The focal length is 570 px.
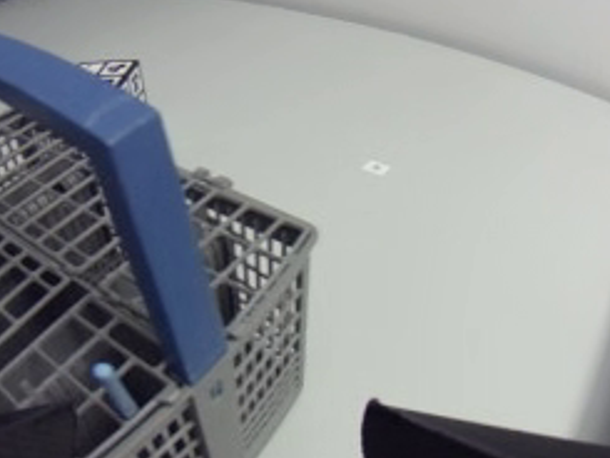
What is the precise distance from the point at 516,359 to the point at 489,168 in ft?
0.620

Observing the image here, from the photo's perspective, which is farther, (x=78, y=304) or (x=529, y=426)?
(x=529, y=426)

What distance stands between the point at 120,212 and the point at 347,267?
10.12 inches

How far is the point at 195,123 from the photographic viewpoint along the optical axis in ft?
1.656

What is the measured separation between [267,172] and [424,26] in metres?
0.333

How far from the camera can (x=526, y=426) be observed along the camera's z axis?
0.283 m

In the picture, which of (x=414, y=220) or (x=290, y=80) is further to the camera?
(x=290, y=80)

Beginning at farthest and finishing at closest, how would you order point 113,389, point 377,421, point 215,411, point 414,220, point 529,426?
point 414,220
point 529,426
point 215,411
point 113,389
point 377,421

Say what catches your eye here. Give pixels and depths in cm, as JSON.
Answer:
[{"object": "handle", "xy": [53, 100], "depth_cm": 12.1}]

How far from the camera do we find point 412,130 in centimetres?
49.3

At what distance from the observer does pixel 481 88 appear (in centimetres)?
55.5

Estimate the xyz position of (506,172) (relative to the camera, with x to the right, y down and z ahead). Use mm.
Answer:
(168, -48, 450)

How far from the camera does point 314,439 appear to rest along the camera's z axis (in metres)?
0.281

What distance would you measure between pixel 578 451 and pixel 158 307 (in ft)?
0.365

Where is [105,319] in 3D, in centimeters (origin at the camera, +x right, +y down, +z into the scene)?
(-7.0, 3.2, 18.9)

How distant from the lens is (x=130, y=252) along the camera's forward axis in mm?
135

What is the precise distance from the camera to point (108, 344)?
0.584ft

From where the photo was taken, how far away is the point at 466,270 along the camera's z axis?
1.216 feet
